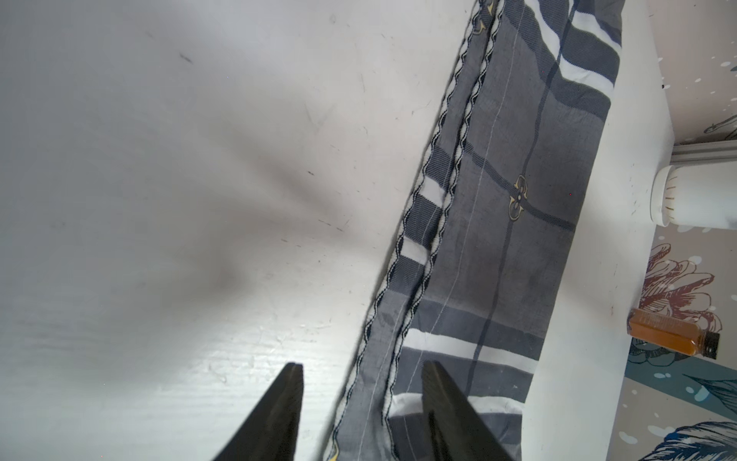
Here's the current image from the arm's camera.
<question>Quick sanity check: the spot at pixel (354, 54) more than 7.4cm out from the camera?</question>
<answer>yes</answer>
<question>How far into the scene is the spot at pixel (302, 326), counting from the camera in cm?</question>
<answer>about 13.5cm</answer>
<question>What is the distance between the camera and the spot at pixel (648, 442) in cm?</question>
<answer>about 52.2cm</answer>
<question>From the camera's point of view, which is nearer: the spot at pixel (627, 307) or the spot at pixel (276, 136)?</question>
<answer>the spot at pixel (276, 136)</answer>
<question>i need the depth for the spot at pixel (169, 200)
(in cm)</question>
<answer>about 10.0cm</answer>
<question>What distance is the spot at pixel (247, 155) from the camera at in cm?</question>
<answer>about 11.4cm</answer>
